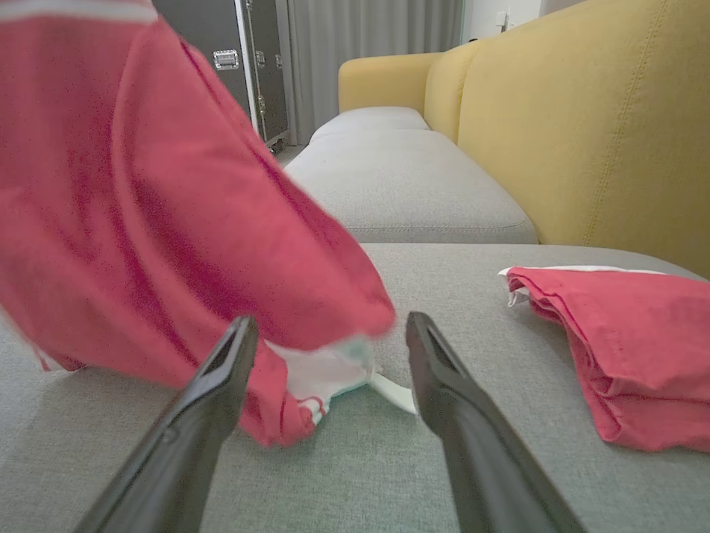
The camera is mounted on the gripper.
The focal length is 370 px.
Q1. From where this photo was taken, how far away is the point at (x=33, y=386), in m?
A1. about 0.23 m

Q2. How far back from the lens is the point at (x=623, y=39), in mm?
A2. about 517 mm

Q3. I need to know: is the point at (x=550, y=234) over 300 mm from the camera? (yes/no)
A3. yes

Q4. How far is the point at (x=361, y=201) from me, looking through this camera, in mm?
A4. about 679 mm

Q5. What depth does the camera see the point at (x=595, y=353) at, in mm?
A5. about 207 mm

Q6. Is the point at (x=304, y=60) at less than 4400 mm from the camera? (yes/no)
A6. yes

